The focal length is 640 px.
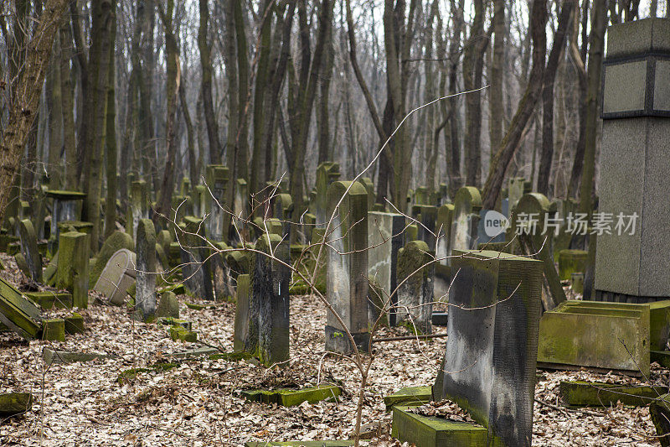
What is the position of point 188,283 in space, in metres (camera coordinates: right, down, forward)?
(-2.27, 0.93, 9.88)

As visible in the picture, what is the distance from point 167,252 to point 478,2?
9162 millimetres

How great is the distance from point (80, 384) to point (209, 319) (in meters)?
3.02

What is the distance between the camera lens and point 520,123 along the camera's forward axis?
419 inches

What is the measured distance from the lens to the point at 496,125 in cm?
1380

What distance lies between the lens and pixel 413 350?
731cm

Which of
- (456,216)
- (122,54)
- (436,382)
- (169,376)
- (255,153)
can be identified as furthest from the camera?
(122,54)

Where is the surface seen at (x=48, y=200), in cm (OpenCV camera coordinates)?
(-676, -53, 1509)

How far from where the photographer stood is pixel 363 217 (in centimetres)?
666

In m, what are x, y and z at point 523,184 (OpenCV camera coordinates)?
(5.14, -1.08, 17.48)

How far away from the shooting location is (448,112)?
20.4m

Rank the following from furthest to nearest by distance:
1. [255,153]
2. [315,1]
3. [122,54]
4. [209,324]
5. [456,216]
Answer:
[122,54] → [315,1] → [255,153] → [456,216] → [209,324]

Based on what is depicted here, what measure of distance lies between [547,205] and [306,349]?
5.28 meters

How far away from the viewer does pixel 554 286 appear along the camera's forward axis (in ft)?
24.1

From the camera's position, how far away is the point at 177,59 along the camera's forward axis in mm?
15125

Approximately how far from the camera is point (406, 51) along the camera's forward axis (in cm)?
1560

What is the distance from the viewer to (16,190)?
44.2ft

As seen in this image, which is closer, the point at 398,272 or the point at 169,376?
the point at 169,376

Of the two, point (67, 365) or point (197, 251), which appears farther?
point (197, 251)

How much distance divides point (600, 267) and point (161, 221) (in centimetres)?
978

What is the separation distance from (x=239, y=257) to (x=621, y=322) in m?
5.13

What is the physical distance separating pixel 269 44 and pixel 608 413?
10406 mm
